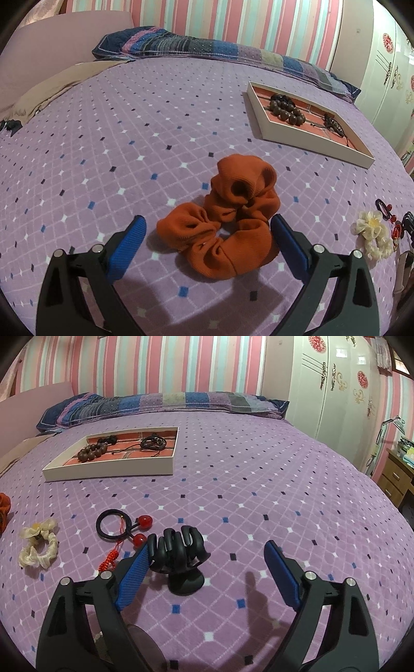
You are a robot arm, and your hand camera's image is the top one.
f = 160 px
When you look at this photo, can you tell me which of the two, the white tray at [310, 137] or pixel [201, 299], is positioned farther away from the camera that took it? The white tray at [310, 137].
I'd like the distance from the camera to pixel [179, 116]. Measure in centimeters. About 25.8 cm.
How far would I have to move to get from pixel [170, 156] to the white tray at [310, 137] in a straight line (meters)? About 0.221 m.
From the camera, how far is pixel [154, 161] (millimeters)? About 175 mm.
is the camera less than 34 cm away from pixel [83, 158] Yes.
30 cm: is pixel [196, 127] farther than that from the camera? No.
